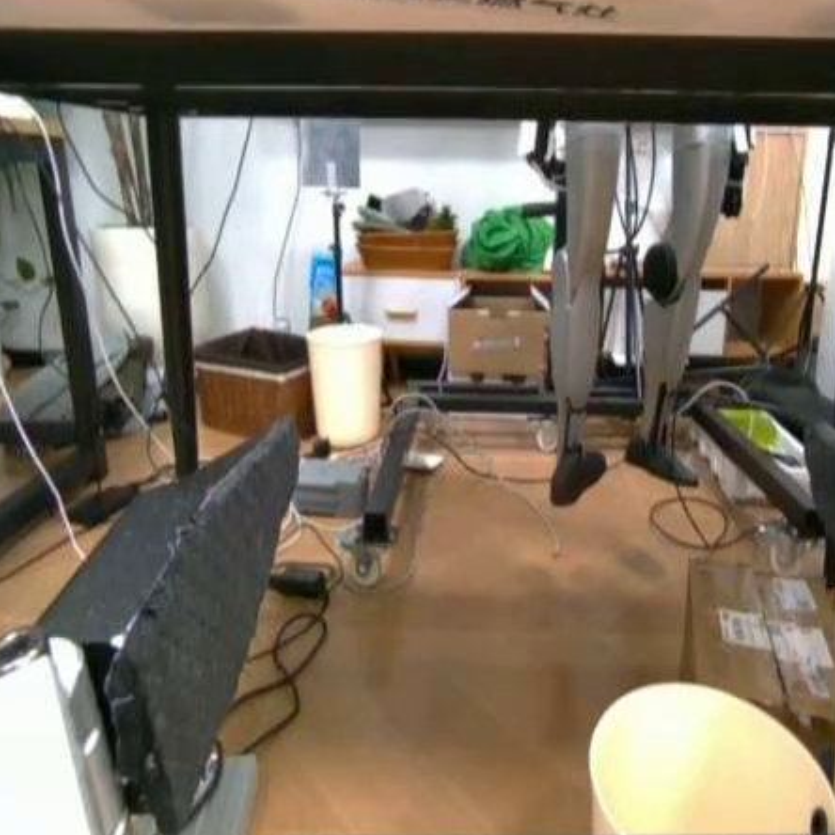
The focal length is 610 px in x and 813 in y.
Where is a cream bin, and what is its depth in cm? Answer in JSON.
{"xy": [708, 762], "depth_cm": 68.2}
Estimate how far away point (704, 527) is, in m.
1.639
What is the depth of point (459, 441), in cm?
208.2
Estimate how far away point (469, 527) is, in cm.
160.8
